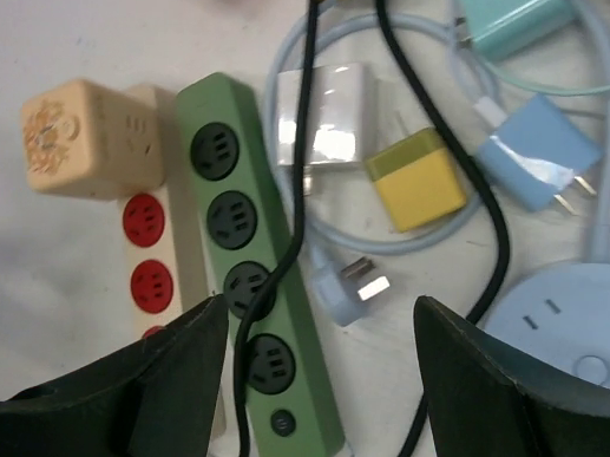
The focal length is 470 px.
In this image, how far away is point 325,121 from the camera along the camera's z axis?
272 millimetres

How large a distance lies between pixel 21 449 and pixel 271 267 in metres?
0.23

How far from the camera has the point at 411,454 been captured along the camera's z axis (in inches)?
10.31

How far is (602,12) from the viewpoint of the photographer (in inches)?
9.08

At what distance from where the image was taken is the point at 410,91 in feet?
0.90

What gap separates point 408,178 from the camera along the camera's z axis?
24.7cm

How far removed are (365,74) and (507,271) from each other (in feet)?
0.45

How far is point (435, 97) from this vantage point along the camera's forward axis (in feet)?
0.87

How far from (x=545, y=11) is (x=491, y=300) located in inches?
5.69

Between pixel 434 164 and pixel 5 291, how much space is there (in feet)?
1.31

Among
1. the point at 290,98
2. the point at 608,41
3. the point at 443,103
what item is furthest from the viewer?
the point at 290,98

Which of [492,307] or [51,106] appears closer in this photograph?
[492,307]

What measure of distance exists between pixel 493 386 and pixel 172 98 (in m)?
0.29

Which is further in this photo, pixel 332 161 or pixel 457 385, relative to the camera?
pixel 332 161

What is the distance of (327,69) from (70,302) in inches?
11.23

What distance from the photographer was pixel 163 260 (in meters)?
0.30

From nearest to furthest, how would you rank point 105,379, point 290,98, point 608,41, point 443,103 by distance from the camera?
point 105,379 < point 608,41 < point 443,103 < point 290,98

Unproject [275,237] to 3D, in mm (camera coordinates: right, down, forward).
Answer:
(-18, 6, 286)

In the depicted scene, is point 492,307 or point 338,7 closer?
point 492,307

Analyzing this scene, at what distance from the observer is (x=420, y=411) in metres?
0.26

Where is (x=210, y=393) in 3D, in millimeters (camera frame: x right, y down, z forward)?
(-26, 46, 128)

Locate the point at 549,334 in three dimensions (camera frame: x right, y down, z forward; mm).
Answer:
(120, 52, 220)

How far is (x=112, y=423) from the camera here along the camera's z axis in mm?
70
